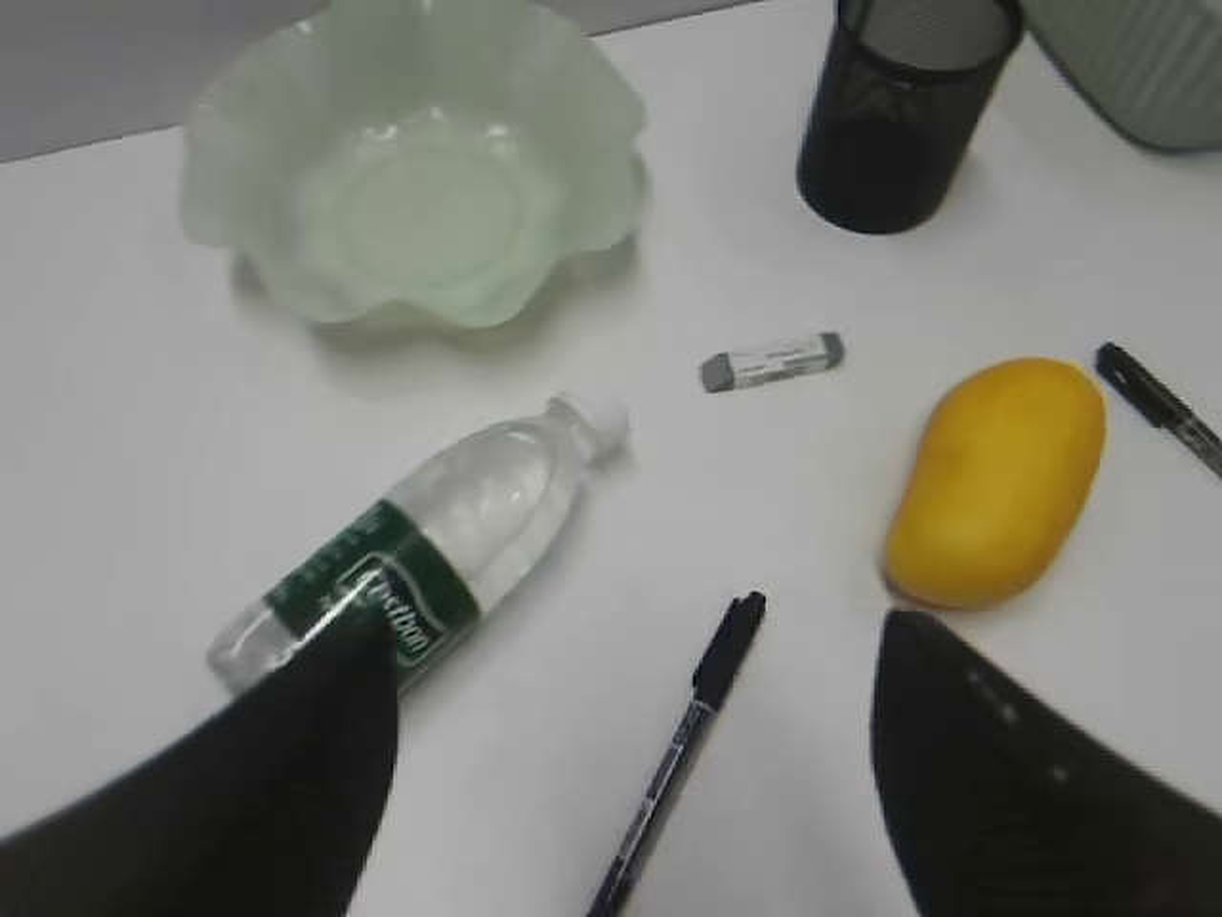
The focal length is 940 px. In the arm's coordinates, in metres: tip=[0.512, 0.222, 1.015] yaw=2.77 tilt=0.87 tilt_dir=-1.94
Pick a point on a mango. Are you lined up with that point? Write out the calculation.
Mango: at (1012, 444)
Going straight down, the gripper lands at: (614, 846)
Gap right in the image ≈ 0.147 m
Gap up in the image ≈ 0.137 m
Image right, in the arm's axes = (cos(yaw), sin(yaw)) = (cos(2.77), sin(2.77)) = (-0.932, 0.363)
Image up, in the arm's axes = (-sin(yaw), cos(yaw)) = (-0.363, -0.932)
Move = gap right × image right + gap up × image up = 0.147 × (-0.932, 0.363) + 0.137 × (-0.363, -0.932) = (-0.187, -0.074) m
Target = tip + move = (0.512, 0.222) + (-0.187, -0.074) = (0.325, 0.148) m
Distance to move = √((-0.187)² + (-0.074)²) = 0.201 m
Lined up (within 0.02 m)? 0.201 ≥ 0.02, so no
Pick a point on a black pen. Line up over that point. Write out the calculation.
Black pen: at (732, 640)
Going straight down, the gripper lands at: (614, 846)
Gap right in the image ≈ 0.045 m
Gap up in the image ≈ 0.072 m
Image right, in the arm's axes = (cos(yaw), sin(yaw)) = (cos(2.77), sin(2.77)) = (-0.932, 0.363)
Image up, in the arm's axes = (-sin(yaw), cos(yaw)) = (-0.363, -0.932)
Move = gap right × image right + gap up × image up = 0.045 × (-0.932, 0.363) + 0.072 × (-0.363, -0.932) = (-0.068, -0.051) m
Target = tip + move = (0.512, 0.222) + (-0.068, -0.051) = (0.444, 0.171) m
Distance to move = √((-0.068)² + (-0.051)²) = 0.085 m
Lined up before moving (within 0.02 m)? 0.085 ≥ 0.02, so no
